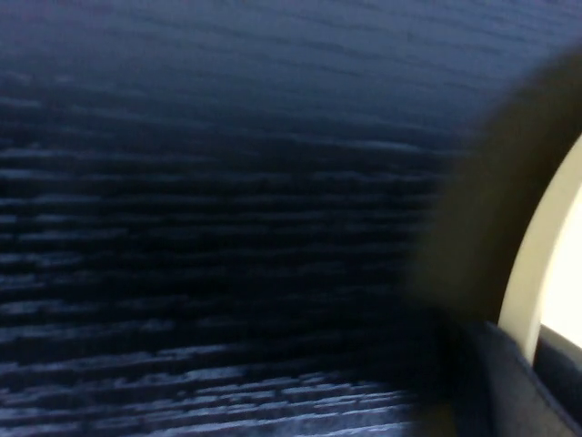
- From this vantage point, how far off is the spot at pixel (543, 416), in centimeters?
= 7.7
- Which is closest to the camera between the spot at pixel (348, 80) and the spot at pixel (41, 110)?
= spot at pixel (41, 110)
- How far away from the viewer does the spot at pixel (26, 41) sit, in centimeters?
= 10.0
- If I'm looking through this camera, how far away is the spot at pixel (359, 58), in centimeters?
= 12.3
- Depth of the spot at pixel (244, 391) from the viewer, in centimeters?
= 11.7
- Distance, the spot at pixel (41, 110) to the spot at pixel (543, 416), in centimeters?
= 9.7
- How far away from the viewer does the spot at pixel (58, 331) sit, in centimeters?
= 10.4
